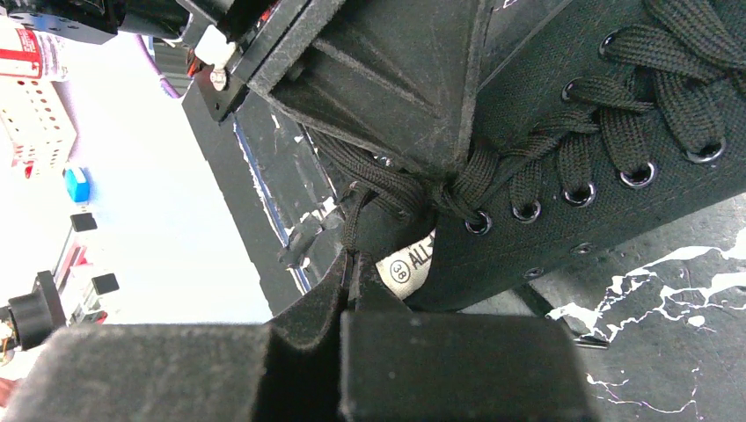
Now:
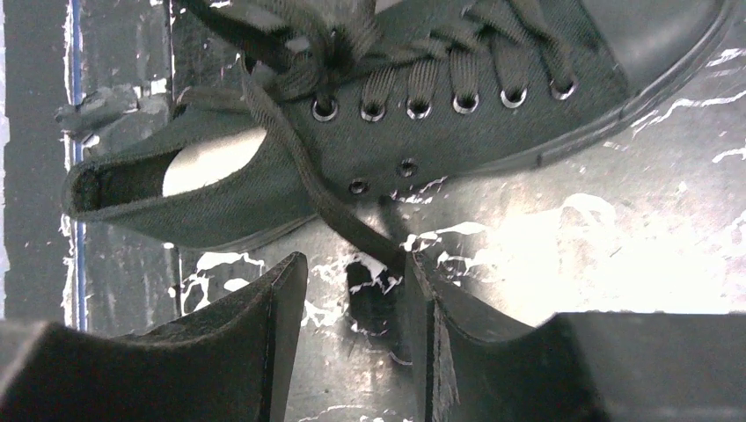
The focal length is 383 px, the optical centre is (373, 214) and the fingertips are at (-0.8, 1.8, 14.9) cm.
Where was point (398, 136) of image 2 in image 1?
[565, 227]
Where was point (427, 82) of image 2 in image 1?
[581, 164]
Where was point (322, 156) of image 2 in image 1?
[492, 265]
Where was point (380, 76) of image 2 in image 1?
[524, 176]
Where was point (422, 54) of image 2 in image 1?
[565, 134]
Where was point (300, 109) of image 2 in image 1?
[453, 229]
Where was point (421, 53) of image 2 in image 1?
[563, 132]
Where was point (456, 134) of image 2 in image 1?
[635, 208]
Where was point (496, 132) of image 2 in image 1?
[691, 192]
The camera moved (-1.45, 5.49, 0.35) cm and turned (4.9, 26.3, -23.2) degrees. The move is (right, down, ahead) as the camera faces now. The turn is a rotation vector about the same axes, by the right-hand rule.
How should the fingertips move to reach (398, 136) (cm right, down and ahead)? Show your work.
Match in image 1: (565, 227)
Lens distortion: small
Without the rotation = (565, 227) rotated by (-4.9, -26.3, 23.2) degrees = (356, 291)
Shift in y = 291 − 136 = 155 px
Pixels from centre = 291 − 214 = 77 px
Depth = (focal length × move down − pixels from centre × move ahead) / shift = (383 × 5.49 − 77 × 0.35) / 155 = (2102.67 − 26.95) / 155 = 2075.72 / 155 = 13.4 cm
Right of the camera = (x − centre x) × depth / focal length = (398 − 373) × 13.4 / 383 = 0.9 cm
Down from the camera = (y − centre y) × depth / focal length = (136 − 214) × 13.4 / 383 = -2.7 cm
From the fingertips = (right, down, depth) − fingertips = (0.9, -2.7, 13.4) − (-0.8, 1.8, 14.9) = (1.7, -4.5, -1.5) cm
Between the fingers? no
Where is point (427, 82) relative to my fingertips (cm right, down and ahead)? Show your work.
Match in image 1: (581, 164)
Lens distortion: small
Without the rotation = (581, 164) rotated by (-4.9, -26.3, 23.2) degrees = (388, 243)
Shift in y = 243 − 82 = 161 px
Pixels from centre = 243 − 214 = 29 px
Depth = (focal length × move down − pixels from centre × move ahead) / shift = (383 × 5.49 − 29 × 0.35) / 161 = (2102.67 − 10.15) / 161 = 2092.52 / 161 = 13.0 cm
Right of the camera = (x − centre x) × depth / focal length = (427 − 373) × 13.0 / 383 = 1.8 cm
Down from the camera = (y − centre y) × depth / focal length = (82 − 214) × 13.0 / 383 = -4.5 cm
From the fingertips = (right, down, depth) − fingertips = (1.8, -4.5, 13.0) − (-0.8, 1.8, 14.9) = (2.6, -6.3, -1.9) cm
Between the fingers? no
